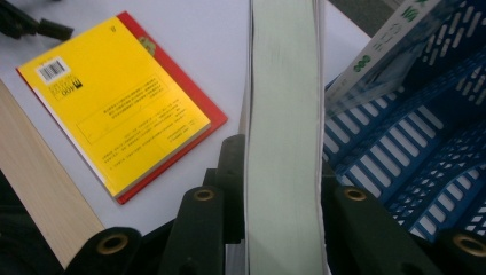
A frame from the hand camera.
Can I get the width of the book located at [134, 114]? 171 millimetres
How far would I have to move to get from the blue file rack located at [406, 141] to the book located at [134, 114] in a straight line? 389 millimetres
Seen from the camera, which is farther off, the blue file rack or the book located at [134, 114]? the blue file rack
